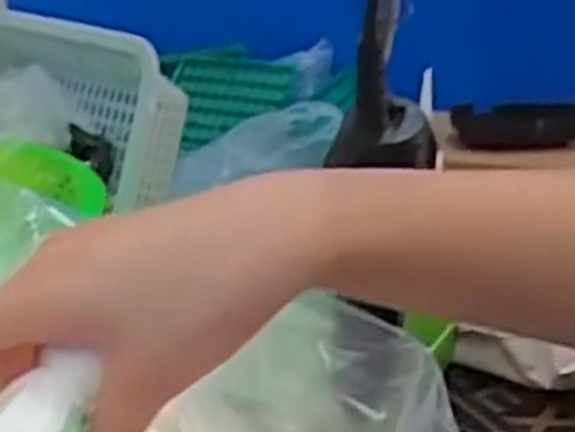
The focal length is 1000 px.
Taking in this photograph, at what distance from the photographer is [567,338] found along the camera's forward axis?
36.7cm

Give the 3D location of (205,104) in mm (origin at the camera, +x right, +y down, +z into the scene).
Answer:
(-73, -98, 897)

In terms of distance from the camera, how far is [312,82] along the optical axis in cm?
90.6

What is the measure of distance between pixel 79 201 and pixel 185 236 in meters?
0.455

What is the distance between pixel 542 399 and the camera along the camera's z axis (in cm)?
61.8

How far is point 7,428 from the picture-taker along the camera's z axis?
33.6 cm

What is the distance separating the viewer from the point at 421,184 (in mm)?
334

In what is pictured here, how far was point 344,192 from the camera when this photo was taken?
0.329 m

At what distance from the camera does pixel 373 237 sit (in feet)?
1.071

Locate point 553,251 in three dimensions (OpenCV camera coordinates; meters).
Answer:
(0.090, 0.013, 0.351)

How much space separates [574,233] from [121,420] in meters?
0.167

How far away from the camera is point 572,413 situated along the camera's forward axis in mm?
606

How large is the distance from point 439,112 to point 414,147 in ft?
1.540

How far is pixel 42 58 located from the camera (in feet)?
2.751

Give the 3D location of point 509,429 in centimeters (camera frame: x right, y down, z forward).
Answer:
(13.2, 12.8, 59.8)

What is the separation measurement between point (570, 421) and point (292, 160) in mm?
322
